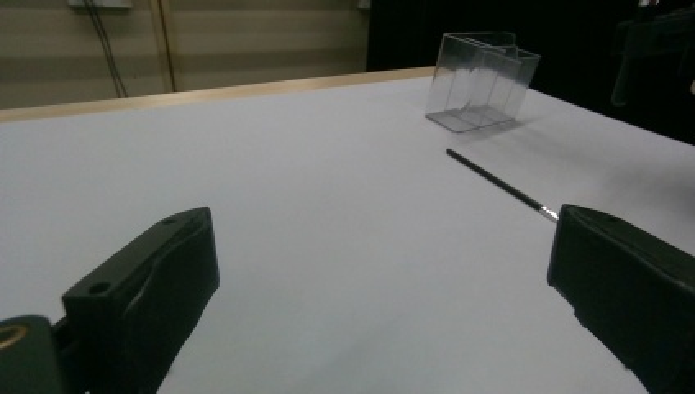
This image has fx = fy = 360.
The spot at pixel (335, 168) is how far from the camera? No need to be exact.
330 mm
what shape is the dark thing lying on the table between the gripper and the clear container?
it's long, thin and straight, like a stick.
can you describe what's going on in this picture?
it's a view over a mostly empty white table, with two dark gripper fingers poking in at the sides. a clear plastic holder stands near the back right, and a thin dark stick with a silvery part lies in front of it. behind the table there's a beige wall with some cables on the left and a dark area on the right.
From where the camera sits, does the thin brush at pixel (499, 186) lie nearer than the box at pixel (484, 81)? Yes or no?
yes
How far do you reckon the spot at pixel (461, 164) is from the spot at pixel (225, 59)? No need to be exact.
1397 mm
